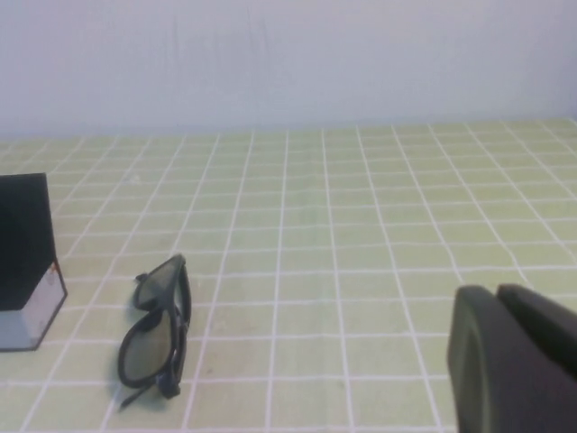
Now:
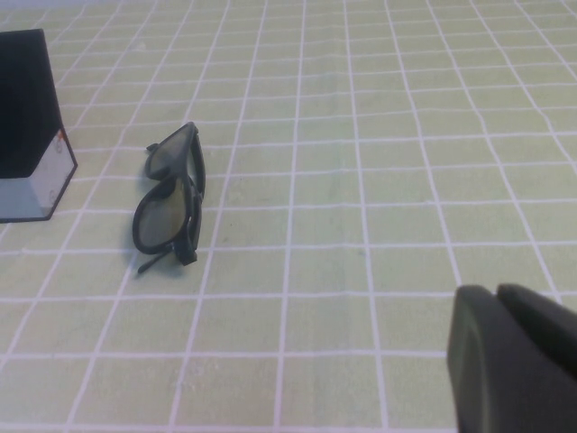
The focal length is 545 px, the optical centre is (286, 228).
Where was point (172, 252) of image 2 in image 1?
[156, 385]
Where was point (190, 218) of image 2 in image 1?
[175, 351]
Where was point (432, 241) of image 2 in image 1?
[409, 373]
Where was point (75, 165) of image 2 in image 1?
[65, 294]
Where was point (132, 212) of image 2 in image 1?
[118, 343]
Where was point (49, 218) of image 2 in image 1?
[36, 348]
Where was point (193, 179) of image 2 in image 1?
[179, 309]
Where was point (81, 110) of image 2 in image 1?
[74, 239]
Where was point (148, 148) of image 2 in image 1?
[137, 277]
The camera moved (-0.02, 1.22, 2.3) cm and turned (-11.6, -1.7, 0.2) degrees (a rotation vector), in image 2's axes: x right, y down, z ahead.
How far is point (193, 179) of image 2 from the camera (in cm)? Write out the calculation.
In image 1: (179, 309)
Lens distortion: small
With the camera's turn undone = (179, 309) rotated by (11.6, 1.7, -0.2) degrees = (197, 198)
Shift in y = 198 - 179 = 19 px
Pixels from centre = 198 - 228 = -30 px
Depth = (focal length · move down - pixels from centre · move ahead) / shift = (545 · 1.22 - (-30) · 2.3) / 19 = (664.9 - (-69)) / 19 = 733.9 / 19 = 38.6 cm
